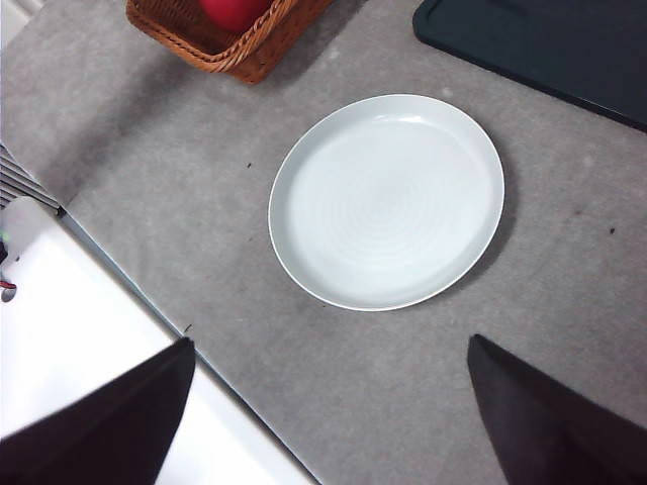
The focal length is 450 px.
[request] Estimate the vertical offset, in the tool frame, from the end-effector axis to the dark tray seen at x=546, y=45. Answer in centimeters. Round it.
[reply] In the gripper's frame, the vertical correction needed to align with the dark tray seen at x=546, y=45 is 9 cm up.
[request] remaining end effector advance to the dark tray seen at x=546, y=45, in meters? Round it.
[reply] Along the gripper's pointing direction, the dark tray seen at x=546, y=45 lies ahead of the fingertips by 0.30 m.
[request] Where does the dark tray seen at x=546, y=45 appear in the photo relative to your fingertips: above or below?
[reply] In the photo, the dark tray seen at x=546, y=45 is above the fingertips.
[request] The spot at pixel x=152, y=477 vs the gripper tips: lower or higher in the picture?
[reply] The spot at pixel x=152, y=477 is lower in the picture.
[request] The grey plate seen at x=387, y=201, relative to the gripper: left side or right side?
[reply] To reach the grey plate seen at x=387, y=201, the hand has to go right.
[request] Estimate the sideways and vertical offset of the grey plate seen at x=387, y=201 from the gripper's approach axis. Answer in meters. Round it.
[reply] Aligning the claw with the grey plate seen at x=387, y=201 in the tool frame takes 0.04 m to the right and 0.03 m down.
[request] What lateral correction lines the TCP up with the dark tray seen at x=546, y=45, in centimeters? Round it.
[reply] The arm's lateral step to align the jaws with the dark tray seen at x=546, y=45 is 17 cm to the right.
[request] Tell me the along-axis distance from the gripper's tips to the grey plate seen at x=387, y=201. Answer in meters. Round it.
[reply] Depth-wise, along the approach, the grey plate seen at x=387, y=201 lies in front of the fingers by 0.25 m.
